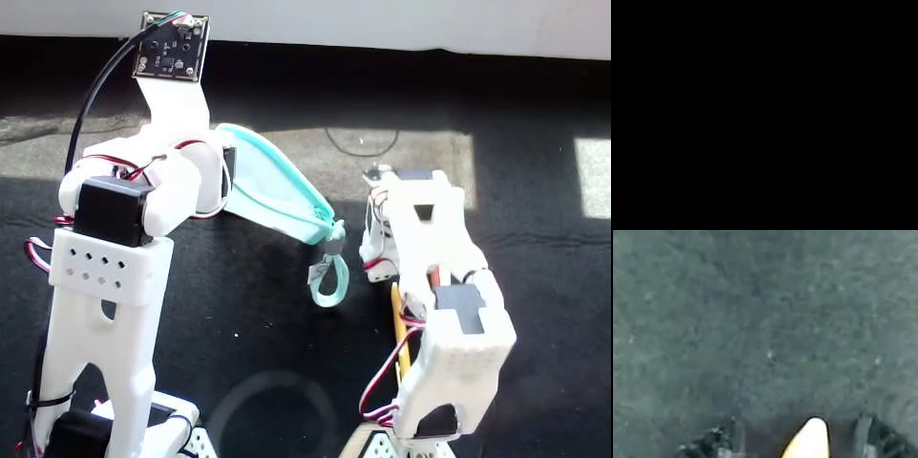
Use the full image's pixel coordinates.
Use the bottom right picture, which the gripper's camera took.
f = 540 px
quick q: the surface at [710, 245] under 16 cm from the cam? Yes
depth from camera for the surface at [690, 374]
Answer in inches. 4.7 in
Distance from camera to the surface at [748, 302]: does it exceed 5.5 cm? Yes
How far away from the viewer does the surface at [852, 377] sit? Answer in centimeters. 11.7 cm
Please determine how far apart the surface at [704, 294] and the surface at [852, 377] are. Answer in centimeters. 3.7 cm
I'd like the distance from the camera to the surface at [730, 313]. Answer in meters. 0.108 m
